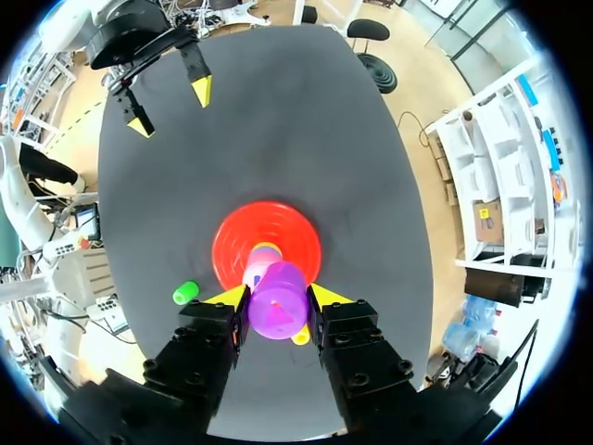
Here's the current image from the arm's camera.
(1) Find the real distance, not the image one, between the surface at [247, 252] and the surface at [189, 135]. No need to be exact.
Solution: 24 centimetres
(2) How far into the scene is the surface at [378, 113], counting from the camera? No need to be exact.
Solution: 33 centimetres
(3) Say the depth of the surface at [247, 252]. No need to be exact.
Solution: 28 centimetres
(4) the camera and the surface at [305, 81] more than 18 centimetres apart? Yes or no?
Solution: Yes
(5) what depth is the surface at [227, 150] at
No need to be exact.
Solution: 31 centimetres
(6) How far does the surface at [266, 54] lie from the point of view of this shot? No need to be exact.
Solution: 33 centimetres
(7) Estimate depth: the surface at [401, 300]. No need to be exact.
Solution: 31 centimetres
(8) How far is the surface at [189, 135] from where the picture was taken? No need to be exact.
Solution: 31 centimetres
